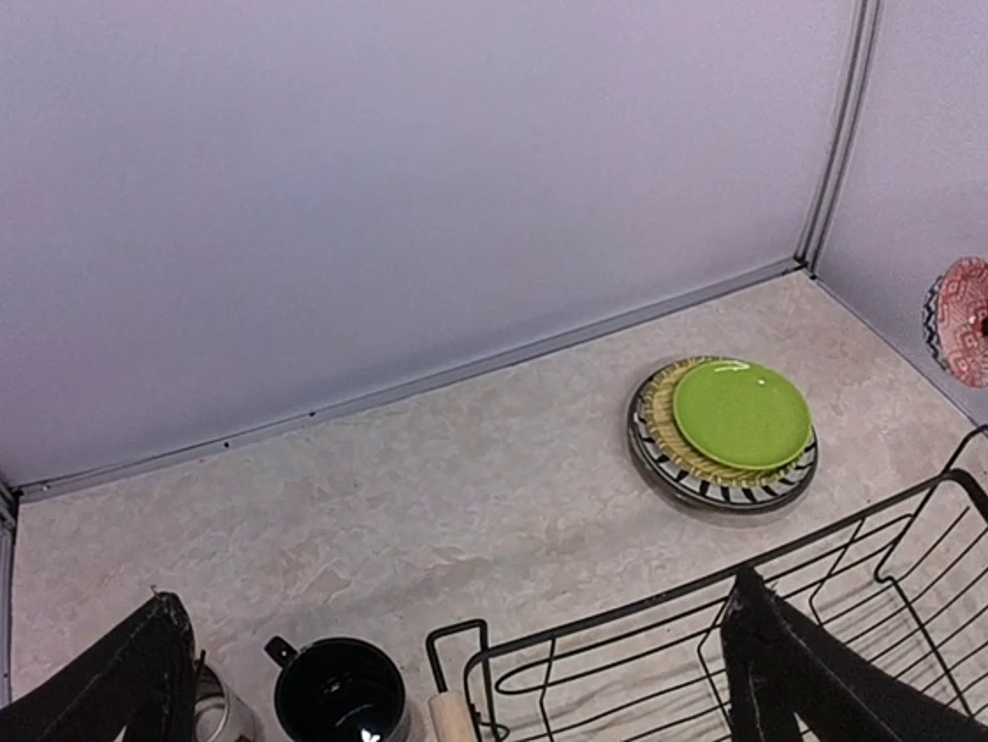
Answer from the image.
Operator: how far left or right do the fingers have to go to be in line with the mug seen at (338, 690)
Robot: Left 85 millimetres
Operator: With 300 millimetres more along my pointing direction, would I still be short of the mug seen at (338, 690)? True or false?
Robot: False
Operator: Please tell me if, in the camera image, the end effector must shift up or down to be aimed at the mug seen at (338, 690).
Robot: Down
